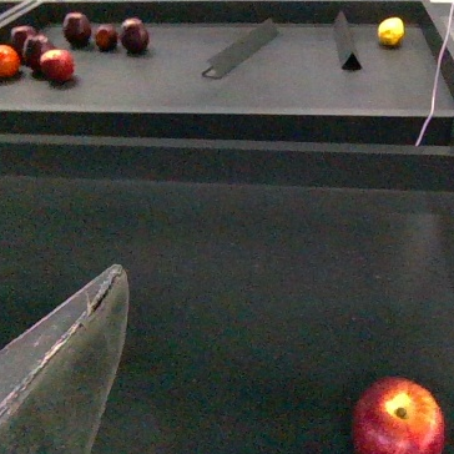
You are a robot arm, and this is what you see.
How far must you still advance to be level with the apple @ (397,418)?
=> Roughly 18.9 cm.
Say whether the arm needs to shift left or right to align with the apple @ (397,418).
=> Right.
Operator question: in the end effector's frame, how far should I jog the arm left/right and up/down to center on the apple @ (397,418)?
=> Right: 8.3 cm and down: 32.6 cm.
